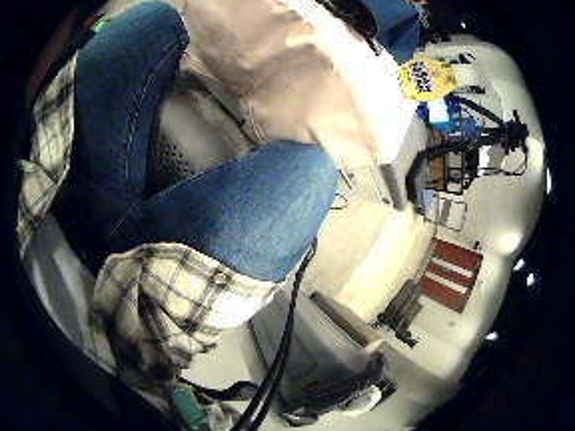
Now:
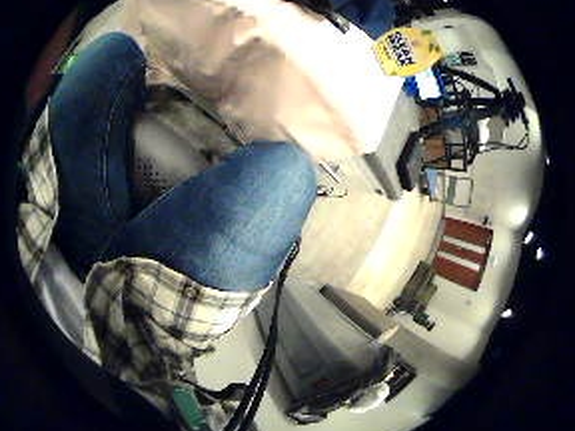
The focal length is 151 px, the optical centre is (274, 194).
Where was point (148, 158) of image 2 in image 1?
[173, 137]
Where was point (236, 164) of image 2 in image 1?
[271, 156]
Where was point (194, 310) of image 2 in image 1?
[219, 299]
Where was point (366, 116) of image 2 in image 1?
[388, 131]
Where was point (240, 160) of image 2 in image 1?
[274, 153]
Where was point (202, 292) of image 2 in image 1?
[234, 279]
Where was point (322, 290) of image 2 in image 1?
[312, 296]
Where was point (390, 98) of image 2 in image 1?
[407, 118]
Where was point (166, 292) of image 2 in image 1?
[190, 278]
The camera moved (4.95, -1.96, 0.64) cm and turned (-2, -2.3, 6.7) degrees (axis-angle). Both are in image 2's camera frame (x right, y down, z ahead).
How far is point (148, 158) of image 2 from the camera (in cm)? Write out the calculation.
Same point in image 1: (173, 137)
Lens distortion: too large to triangulate
Depth ≈ 20.1 cm
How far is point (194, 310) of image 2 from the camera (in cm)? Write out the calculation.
Same point in image 1: (219, 299)
Lens distortion: too large to triangulate
Depth ≈ 12.5 cm
